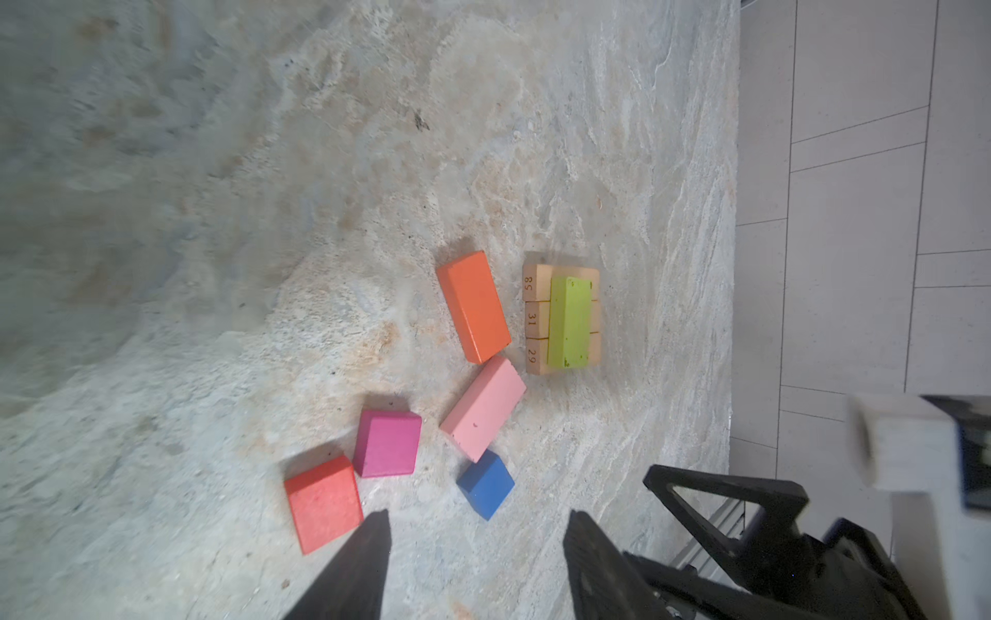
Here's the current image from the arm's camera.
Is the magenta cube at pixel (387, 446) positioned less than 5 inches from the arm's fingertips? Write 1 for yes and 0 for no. 1
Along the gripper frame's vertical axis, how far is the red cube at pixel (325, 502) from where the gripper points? The gripper should go 2.1 inches down.
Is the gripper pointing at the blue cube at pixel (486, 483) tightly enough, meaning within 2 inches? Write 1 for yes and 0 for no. 0
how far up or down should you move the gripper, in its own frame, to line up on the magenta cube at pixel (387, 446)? Shift 1.7 inches down.
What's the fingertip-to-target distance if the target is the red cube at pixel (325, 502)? I'd put it at 4.1 inches.
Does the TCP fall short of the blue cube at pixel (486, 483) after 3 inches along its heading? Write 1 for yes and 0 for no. 1
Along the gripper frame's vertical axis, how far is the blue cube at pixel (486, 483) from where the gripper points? It's 3.8 inches down in the gripper's frame.
